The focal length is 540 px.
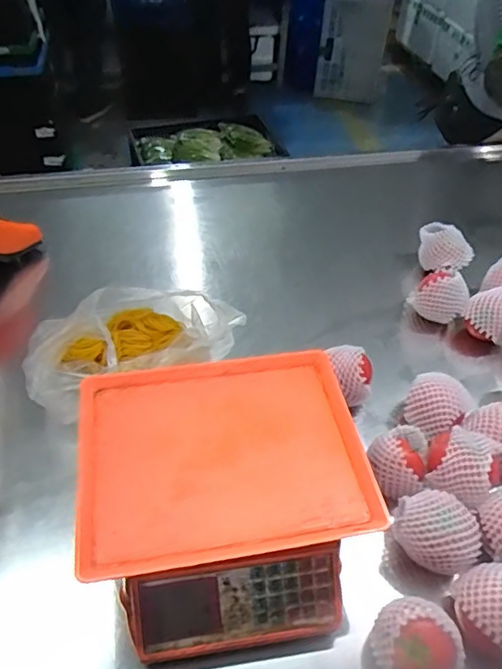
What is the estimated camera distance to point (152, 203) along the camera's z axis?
1133 millimetres

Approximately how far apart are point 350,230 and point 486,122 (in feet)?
1.830

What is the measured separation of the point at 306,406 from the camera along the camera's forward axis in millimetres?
619

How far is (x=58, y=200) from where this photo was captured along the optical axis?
111.1cm

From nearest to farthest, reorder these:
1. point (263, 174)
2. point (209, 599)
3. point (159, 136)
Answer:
1. point (209, 599)
2. point (263, 174)
3. point (159, 136)

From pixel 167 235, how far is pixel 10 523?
0.578 metres

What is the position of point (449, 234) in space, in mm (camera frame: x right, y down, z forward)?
(345, -174, 930)

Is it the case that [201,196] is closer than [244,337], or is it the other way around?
[244,337]

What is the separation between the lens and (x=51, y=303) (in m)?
0.953

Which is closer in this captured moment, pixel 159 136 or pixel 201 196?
pixel 201 196

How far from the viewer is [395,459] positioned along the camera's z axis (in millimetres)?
637

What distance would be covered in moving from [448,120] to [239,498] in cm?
124.9

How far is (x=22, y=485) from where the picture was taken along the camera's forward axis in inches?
26.58

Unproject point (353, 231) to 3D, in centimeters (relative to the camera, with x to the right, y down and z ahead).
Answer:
(20.9, -20.9, 109.0)

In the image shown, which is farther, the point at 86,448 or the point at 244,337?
the point at 244,337

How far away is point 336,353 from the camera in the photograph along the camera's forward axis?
73.6cm

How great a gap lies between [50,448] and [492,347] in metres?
0.693

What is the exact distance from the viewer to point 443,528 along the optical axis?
0.575m

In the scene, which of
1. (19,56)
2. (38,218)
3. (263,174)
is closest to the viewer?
(38,218)

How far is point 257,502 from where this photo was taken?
0.535 metres

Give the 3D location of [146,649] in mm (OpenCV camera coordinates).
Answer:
(-101, 304, 518)

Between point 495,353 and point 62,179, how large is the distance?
0.923 metres

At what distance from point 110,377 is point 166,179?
674mm
